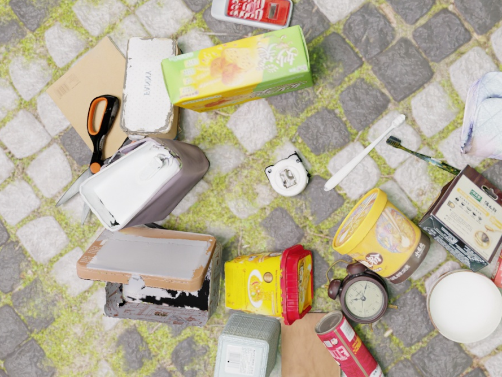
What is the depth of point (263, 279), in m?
0.775
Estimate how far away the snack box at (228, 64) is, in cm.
80.4
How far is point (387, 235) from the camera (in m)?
0.755
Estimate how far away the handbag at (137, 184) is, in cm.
80.0
